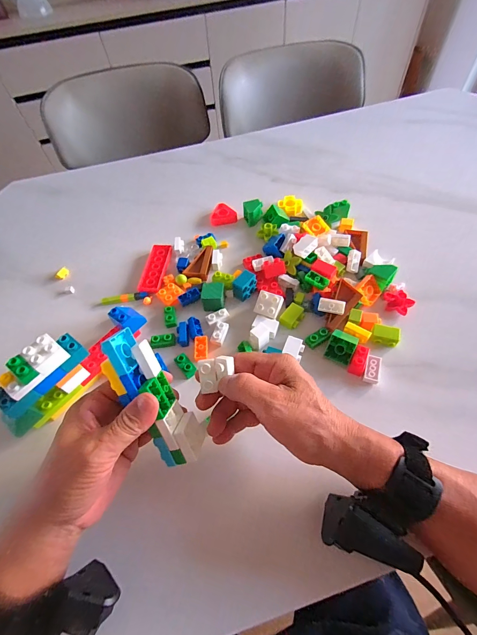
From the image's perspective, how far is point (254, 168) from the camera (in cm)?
64.3

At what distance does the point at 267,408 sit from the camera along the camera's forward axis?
0.788ft

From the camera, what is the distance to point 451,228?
0.506 meters

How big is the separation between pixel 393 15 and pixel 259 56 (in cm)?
173.9

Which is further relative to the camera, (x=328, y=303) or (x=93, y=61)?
(x=93, y=61)

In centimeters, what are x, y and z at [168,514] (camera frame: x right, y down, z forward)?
(-7.2, 20.4, 31.5)

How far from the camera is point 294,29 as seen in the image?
1.619 m

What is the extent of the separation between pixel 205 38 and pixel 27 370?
189.8 cm

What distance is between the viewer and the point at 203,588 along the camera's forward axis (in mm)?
280

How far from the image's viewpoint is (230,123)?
99.9 centimetres

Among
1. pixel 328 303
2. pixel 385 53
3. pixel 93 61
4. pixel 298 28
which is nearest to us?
pixel 328 303

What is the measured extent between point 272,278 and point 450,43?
8.660 feet

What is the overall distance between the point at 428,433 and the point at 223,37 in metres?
1.997

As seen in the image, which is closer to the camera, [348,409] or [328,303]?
[348,409]

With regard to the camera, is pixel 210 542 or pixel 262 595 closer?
pixel 262 595

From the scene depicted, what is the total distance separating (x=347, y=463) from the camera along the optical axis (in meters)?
0.243

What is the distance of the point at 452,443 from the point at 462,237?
34.0 centimetres

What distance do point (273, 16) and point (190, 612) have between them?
7.307 ft

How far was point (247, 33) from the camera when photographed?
62.07 inches

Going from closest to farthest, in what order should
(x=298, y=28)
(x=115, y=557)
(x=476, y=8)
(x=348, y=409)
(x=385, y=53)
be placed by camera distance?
(x=115, y=557) < (x=348, y=409) < (x=298, y=28) < (x=476, y=8) < (x=385, y=53)

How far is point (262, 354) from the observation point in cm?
28.7

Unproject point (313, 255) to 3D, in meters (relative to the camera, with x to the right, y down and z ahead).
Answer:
(0.113, -0.094, 0.457)

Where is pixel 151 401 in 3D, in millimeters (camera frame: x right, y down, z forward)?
(-69, 68, 244)
